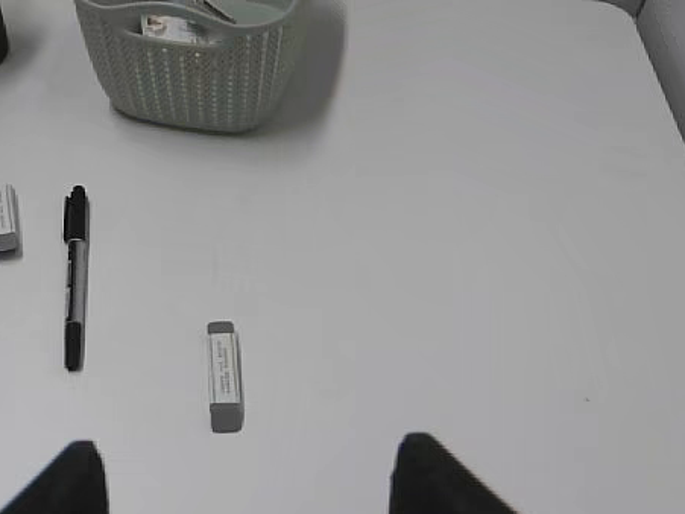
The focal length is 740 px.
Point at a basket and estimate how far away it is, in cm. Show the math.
Pixel: (205, 69)
Opposite edges: (93, 67), (295, 67)
Size in pixels = 295 - 93 = 202 px
Actual size ≈ 13.5 cm
Depth = focal length × actual size / size in pixels = 740 × 13.5 / 202 = 49.5 cm
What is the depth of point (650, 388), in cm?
40.6
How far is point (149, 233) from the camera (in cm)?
46.4
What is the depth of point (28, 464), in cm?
36.7
